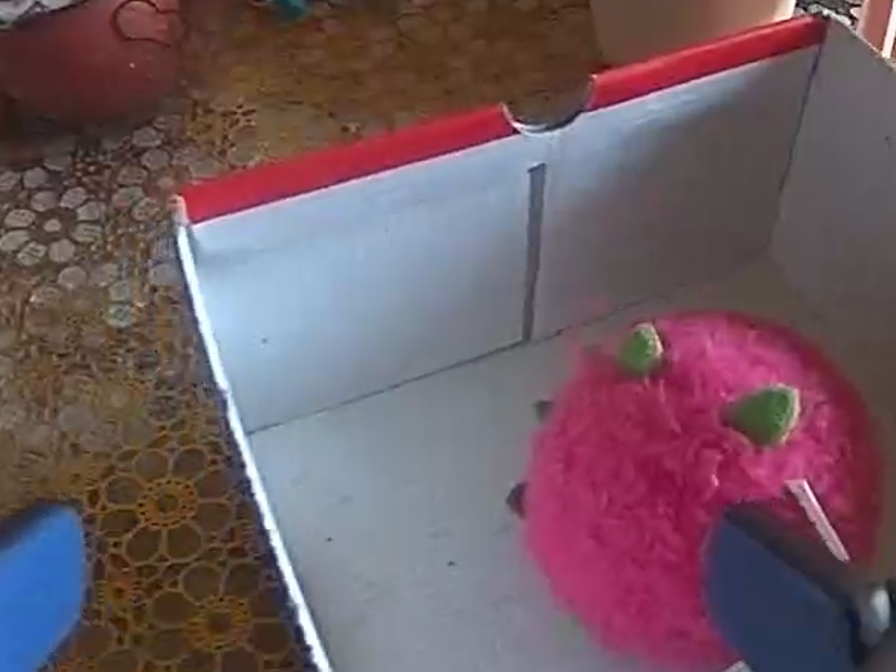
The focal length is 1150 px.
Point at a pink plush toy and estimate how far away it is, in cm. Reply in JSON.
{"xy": [677, 425], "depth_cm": 26.3}
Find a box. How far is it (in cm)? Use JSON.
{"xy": [388, 301], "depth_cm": 33.2}
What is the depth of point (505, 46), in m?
0.486
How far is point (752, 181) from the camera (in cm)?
35.8
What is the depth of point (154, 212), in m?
0.424
